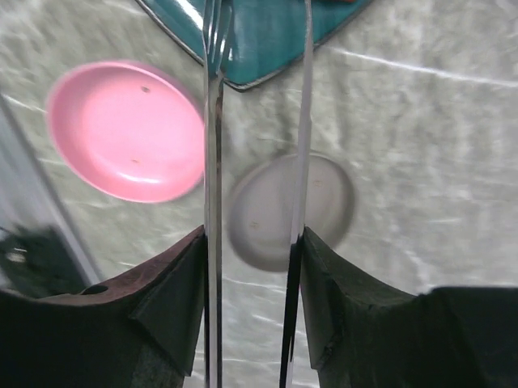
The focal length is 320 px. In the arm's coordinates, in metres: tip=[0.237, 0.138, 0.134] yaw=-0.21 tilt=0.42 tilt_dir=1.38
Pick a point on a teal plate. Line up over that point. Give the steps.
Teal plate: pixel (269, 26)
Going straight down, the gripper lands at: (261, 148)
Gap right in the picture ≈ 0.006 m
Gap up in the picture ≈ 0.089 m
Picture right, in the arm's axes = (cos(yaw), sin(yaw)) = (cos(-0.21), sin(-0.21)) = (0.978, -0.208)
Picture up, in the arm's axes = (-sin(yaw), cos(yaw)) = (0.208, 0.978)
Move = gap right × picture right + gap up × picture up = 0.006 × (0.978, -0.208) + 0.089 × (0.208, 0.978) = (0.024, 0.086) m
Target = tip + move = (0.237, 0.138) + (0.024, 0.086) = (0.261, 0.224) m
Distance to move = √(0.024² + 0.086²) = 0.089 m
Lined up to begin with (within 0.02 m)? 0.089 ≥ 0.02, so no
